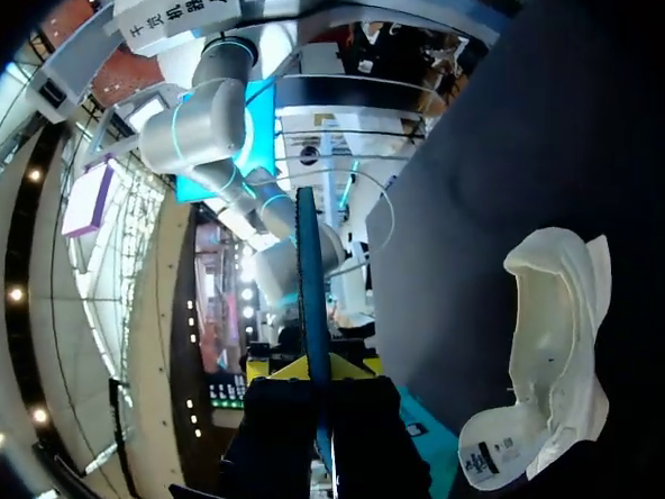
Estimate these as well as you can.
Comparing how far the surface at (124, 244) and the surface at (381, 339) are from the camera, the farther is the surface at (124, 244).
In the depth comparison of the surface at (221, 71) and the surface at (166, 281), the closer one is the surface at (221, 71).
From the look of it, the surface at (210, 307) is 18.9 feet from the camera.
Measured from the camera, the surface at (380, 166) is 9.3 feet away.
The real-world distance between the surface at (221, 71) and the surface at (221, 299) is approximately 21.2 feet.
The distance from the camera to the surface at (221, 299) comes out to 19.2 feet.
